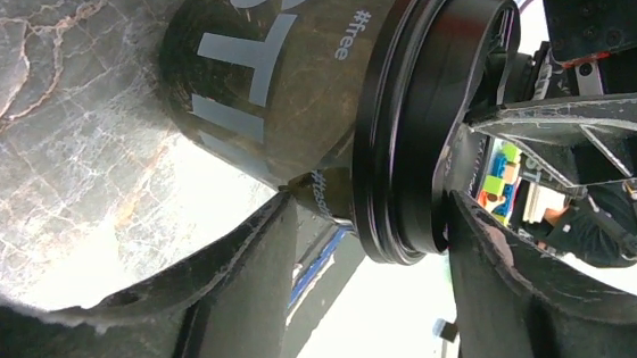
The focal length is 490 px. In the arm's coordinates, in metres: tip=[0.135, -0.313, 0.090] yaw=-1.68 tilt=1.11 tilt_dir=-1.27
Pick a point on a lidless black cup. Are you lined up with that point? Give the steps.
Lidless black cup: pixel (299, 80)
Going straight down, the gripper lands at: (200, 148)
Error right in the image ≈ -0.007 m (as if seen from straight overhead; perspective puts the point's pixel right of the landing spot)
Error up in the image ≈ 0.039 m
Image right, in the arm's axes = (cos(yaw), sin(yaw)) = (cos(-1.68), sin(-1.68)) = (-0.109, -0.994)
Image up, in the arm's axes = (-sin(yaw), cos(yaw)) = (0.994, -0.109)
Move = error right × image right + error up × image up = -0.007 × (-0.109, -0.994) + 0.039 × (0.994, -0.109) = (0.040, 0.003) m
New position = tip + move = (0.135, -0.313) + (0.040, 0.003) = (0.175, -0.310) m
Distance to move = √(0.040² + 0.003²) = 0.040 m
Lined up (within 0.02 m)? 0.040 ≥ 0.02, so no
